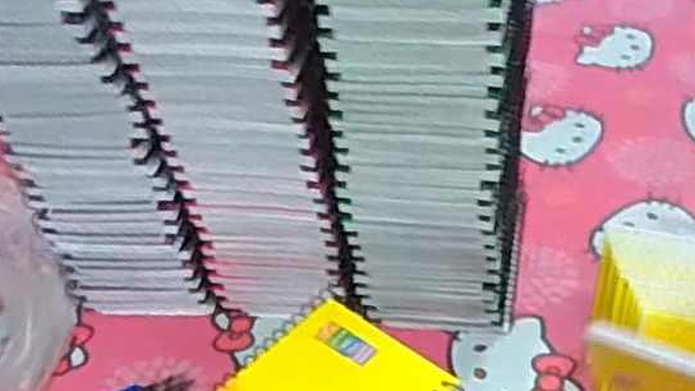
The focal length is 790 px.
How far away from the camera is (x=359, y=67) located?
1.329 ft

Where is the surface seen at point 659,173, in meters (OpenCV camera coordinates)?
(0.243, -0.018, 0.597)

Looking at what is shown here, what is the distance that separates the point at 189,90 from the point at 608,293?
0.839 ft

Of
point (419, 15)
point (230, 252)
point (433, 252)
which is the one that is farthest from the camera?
point (230, 252)

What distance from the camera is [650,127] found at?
0.65 m

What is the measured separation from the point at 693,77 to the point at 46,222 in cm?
53.5

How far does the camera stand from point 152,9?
411mm

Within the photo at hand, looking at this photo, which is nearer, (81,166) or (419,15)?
(419,15)

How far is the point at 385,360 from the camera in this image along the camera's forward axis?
35.2 cm

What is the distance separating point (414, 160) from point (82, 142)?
0.20m

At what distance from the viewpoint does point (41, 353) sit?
0.53m

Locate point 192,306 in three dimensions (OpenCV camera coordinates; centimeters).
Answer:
(-10.3, 7.6, 54.8)

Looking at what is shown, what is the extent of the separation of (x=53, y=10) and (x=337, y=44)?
141mm

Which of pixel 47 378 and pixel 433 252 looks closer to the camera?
pixel 433 252

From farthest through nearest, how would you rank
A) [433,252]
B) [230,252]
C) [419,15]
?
[230,252]
[433,252]
[419,15]

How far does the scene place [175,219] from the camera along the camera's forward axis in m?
0.51

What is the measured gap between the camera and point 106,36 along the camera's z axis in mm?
433

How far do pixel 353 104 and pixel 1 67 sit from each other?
0.19 meters

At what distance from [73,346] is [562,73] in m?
0.47

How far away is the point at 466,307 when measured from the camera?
49.0 centimetres

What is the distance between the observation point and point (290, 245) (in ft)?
1.65

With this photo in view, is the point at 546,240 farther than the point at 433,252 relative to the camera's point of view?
Yes

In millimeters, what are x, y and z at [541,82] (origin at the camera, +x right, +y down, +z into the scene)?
(174, -100, 706)
